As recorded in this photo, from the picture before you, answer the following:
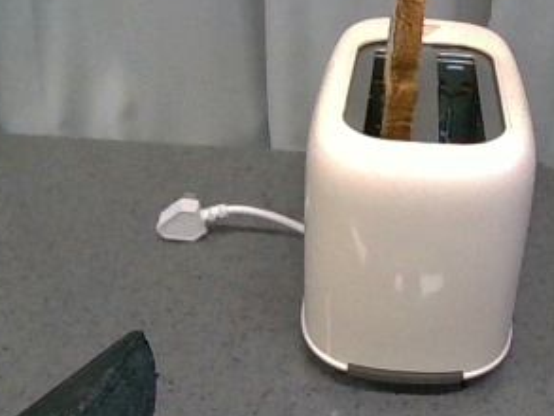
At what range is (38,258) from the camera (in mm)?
600

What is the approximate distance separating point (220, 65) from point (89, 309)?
26.8cm

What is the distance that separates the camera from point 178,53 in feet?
2.33

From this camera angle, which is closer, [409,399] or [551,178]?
[409,399]

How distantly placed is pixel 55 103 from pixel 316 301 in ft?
1.39

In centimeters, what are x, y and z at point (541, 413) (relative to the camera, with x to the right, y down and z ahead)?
(16.1, 12.5, 44.0)

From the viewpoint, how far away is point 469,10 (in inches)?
25.14

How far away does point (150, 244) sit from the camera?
0.61 meters

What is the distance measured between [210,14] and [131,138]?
0.16 m

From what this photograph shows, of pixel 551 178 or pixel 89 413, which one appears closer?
pixel 89 413

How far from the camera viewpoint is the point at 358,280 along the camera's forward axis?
42.1 centimetres

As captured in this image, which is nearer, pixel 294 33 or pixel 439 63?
pixel 439 63

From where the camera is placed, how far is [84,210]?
2.146 feet

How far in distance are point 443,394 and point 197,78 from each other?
0.39 m

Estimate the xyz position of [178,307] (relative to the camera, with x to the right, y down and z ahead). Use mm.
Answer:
(-67, 70, 542)

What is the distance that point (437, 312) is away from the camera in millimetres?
420

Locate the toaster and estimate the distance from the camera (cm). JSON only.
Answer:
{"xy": [420, 212], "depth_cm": 38.8}

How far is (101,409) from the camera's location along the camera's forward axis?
8.5 cm
